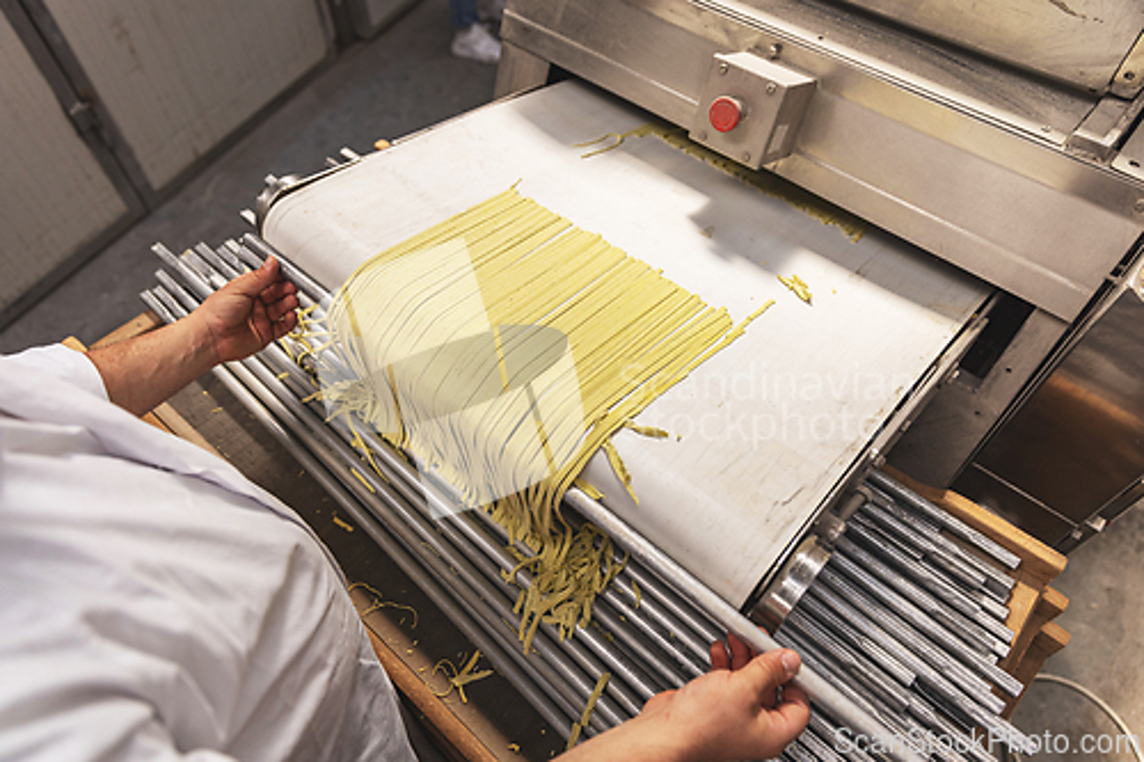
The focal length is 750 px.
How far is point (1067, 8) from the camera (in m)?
0.68
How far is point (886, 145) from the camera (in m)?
0.76
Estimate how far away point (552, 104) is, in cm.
96.9
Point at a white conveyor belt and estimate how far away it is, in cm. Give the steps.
Pixel: (703, 248)
Endpoints: (401, 145), (875, 426)
Size in the image = √((875 - 401)² + (426 - 145)²) = 551 px
True size ≈ 57.0 cm
Depth = focal length · true size / size in the image = 750 · 57.0 / 551 = 77.6 cm
